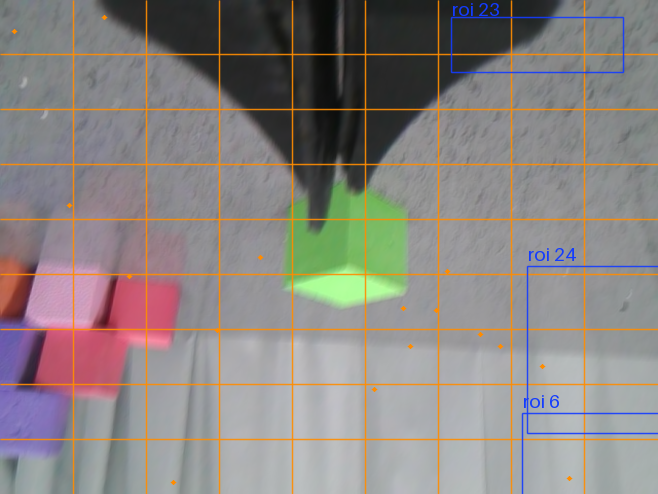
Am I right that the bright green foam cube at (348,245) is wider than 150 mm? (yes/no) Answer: no
